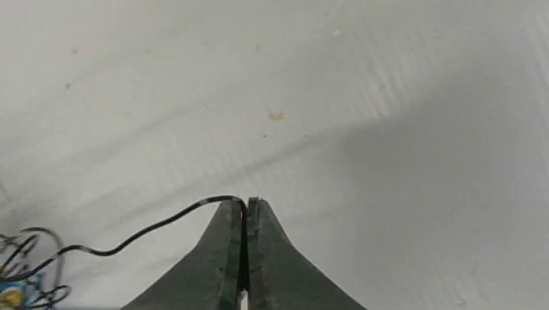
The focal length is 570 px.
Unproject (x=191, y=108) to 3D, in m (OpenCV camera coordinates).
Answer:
(-0.037, -0.021, 0.247)

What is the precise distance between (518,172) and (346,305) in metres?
0.15

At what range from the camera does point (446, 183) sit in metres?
0.21

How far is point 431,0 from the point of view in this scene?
0.683ft

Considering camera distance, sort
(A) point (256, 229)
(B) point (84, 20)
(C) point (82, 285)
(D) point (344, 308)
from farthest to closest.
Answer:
(C) point (82, 285) > (B) point (84, 20) > (A) point (256, 229) > (D) point (344, 308)

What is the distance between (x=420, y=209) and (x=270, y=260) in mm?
133

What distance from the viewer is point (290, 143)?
0.23 m

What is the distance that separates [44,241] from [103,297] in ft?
0.14

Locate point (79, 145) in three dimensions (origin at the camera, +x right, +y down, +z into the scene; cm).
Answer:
(-9.5, -0.5, 27.0)

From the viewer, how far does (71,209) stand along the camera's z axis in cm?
27.7

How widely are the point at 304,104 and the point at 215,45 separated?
0.05 m

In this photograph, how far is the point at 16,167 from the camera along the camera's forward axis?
285 millimetres

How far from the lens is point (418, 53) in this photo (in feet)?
0.70

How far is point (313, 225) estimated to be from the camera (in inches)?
9.26

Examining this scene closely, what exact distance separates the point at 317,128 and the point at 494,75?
68 millimetres

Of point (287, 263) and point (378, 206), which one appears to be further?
point (378, 206)

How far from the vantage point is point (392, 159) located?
22.1 cm

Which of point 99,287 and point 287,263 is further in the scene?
point 99,287

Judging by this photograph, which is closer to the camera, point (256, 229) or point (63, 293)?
point (256, 229)

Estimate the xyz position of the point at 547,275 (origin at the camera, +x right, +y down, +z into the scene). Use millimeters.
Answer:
(97, 43, 208)

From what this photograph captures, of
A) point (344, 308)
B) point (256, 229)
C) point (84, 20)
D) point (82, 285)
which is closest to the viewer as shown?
point (344, 308)

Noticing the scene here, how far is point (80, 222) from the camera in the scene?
0.28m

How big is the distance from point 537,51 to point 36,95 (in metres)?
0.22
